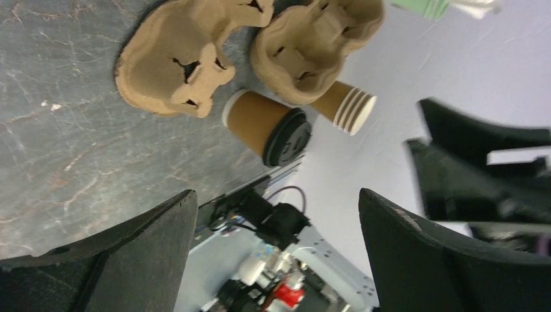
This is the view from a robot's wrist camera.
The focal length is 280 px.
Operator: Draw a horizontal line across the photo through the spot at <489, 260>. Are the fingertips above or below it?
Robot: above
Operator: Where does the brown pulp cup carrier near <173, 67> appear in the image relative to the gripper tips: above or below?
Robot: above
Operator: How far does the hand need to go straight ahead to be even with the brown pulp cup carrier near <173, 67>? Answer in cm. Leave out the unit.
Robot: 12.3
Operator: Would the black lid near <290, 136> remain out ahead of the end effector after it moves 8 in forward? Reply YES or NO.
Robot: NO
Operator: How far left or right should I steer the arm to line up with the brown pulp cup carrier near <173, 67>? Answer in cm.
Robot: left by 8.5
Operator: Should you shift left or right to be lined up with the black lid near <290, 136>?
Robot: right
